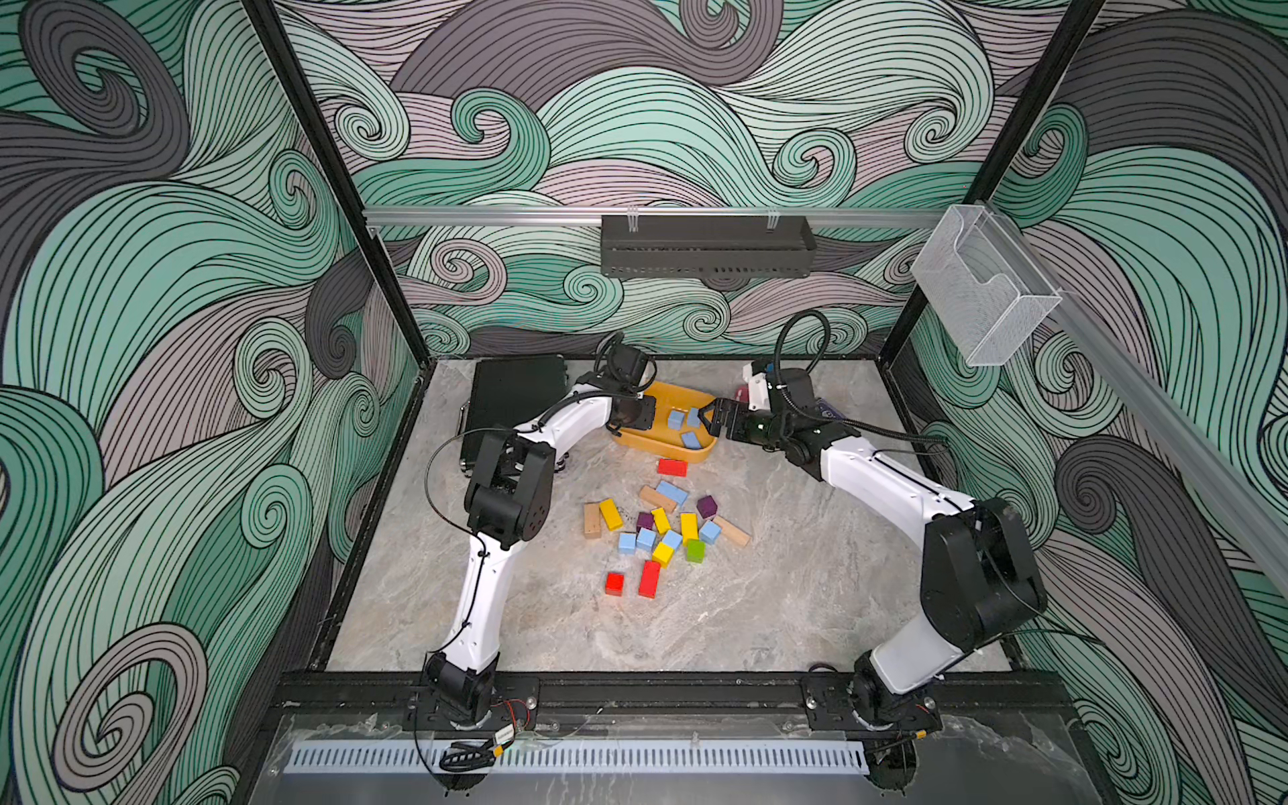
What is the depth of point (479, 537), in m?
0.601
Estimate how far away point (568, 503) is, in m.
0.977
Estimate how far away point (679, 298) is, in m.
1.148
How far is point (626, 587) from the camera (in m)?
0.870
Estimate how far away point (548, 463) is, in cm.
58.5
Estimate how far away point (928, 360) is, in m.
1.119
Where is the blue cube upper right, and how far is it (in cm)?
(710, 531), 91.2 cm
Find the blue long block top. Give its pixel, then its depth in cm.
(672, 491), 98.0 cm
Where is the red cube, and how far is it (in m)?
(615, 582), 0.859 m
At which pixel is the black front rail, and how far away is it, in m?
(757, 689), 0.769 m
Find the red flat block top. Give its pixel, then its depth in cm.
(666, 467), 102.9 cm
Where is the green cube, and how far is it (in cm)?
(695, 551), 91.2 cm
